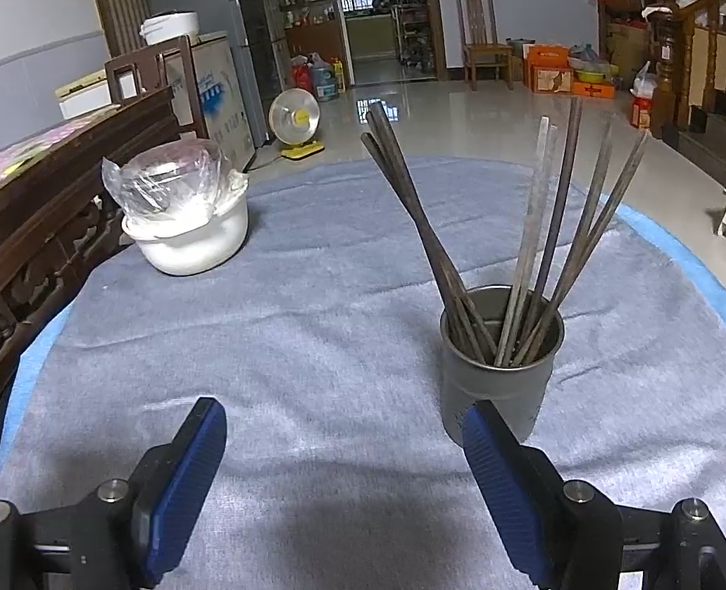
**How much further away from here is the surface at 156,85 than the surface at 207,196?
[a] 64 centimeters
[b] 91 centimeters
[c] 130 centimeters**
b

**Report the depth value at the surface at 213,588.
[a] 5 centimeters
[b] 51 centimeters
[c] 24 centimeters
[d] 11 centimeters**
c

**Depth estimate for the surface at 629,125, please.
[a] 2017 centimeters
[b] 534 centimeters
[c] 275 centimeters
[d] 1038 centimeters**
c

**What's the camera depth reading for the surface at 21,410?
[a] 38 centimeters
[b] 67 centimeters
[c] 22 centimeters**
a

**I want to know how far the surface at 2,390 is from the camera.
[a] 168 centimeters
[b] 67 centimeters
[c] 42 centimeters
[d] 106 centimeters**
c

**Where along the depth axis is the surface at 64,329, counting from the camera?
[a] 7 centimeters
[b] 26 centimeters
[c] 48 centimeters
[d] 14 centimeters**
c

